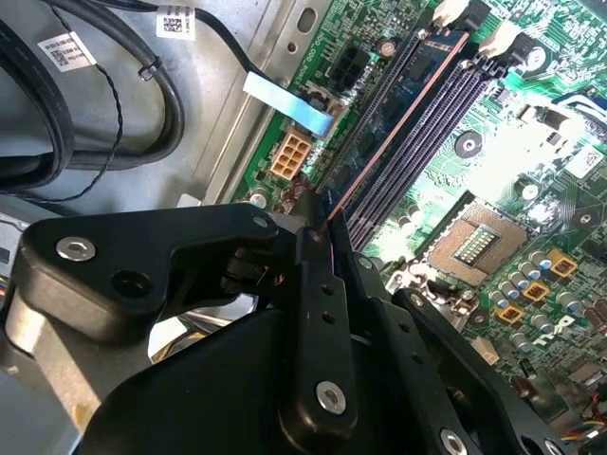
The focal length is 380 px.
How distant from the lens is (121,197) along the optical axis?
0.626 feet

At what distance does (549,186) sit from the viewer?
0.571ft

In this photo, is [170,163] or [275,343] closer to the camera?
[275,343]

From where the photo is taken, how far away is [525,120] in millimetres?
159

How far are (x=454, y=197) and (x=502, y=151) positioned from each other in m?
0.028

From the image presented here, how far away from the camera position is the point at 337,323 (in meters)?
0.082

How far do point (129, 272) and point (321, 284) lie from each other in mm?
45

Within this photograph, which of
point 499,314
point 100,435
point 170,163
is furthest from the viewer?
point 499,314

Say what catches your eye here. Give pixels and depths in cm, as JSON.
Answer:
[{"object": "ram", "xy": [410, 107], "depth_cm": 13.1}]

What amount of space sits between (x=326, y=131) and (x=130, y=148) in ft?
0.330

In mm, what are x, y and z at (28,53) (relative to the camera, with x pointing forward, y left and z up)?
(131, 97, 61)

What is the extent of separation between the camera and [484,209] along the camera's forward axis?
0.179 m

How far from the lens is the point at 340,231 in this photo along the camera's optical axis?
13.9 cm

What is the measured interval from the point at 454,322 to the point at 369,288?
12.2 centimetres

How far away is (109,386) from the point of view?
0.060 metres

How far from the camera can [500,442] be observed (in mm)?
78

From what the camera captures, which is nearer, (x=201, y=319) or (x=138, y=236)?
(x=138, y=236)

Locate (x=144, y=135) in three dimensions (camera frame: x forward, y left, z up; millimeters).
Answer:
(177, 75, 44)
